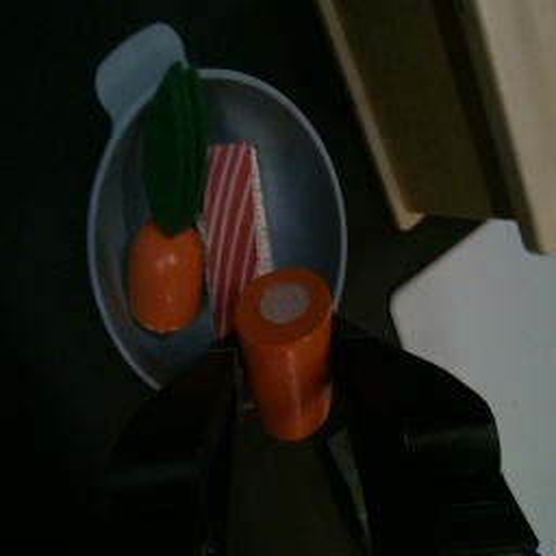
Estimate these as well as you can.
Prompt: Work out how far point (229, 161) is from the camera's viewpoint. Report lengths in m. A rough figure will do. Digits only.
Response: 0.18

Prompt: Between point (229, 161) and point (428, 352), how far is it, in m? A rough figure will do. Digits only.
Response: 0.17

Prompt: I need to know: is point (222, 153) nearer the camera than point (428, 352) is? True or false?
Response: True

